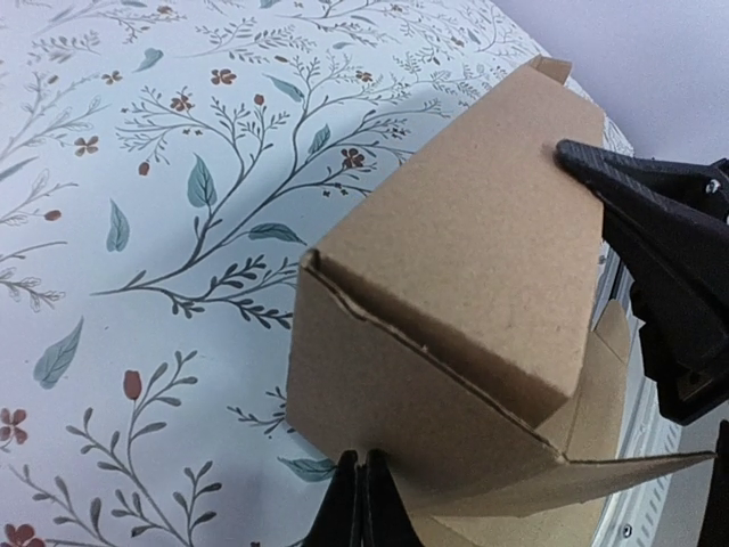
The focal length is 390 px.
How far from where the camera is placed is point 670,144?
50.8cm

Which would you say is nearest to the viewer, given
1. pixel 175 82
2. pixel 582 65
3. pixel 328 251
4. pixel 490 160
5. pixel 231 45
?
pixel 328 251

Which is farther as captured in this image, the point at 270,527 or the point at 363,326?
the point at 270,527

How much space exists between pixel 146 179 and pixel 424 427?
16.1 cm

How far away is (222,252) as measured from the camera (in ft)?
0.534

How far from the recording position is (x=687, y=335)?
89 mm

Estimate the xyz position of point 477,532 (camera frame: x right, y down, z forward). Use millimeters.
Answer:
(53, 121, 144)

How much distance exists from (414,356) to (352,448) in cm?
6.1

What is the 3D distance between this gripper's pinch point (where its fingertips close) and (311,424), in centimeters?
3.0

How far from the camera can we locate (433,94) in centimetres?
28.9

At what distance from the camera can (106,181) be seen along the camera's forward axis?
0.152 meters

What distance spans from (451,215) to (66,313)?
5.73 inches

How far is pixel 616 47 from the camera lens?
1.558 feet

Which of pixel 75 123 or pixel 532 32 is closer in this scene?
pixel 75 123

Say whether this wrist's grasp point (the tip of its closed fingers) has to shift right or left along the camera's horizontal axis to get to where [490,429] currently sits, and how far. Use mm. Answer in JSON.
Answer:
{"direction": "right", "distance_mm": 23}

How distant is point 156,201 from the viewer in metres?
0.159

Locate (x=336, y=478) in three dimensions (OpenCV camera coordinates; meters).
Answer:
(-0.005, 0.047, 0.077)

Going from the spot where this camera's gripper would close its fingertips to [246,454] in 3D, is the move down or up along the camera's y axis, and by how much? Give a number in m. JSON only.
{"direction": "down", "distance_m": 0.018}

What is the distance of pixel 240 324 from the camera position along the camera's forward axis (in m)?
0.153

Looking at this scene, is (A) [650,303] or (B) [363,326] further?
(A) [650,303]

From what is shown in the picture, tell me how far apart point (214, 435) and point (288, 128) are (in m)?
0.164

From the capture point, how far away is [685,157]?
0.504m

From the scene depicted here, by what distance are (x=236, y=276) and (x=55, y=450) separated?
105 mm

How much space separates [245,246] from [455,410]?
12.8 centimetres

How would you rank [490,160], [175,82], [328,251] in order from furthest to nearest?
1. [175,82]
2. [490,160]
3. [328,251]

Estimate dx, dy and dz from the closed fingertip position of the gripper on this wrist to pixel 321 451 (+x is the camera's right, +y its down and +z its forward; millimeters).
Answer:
(-15, 15, 39)

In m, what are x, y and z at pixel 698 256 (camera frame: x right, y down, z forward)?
(0.092, -0.003, 0.078)
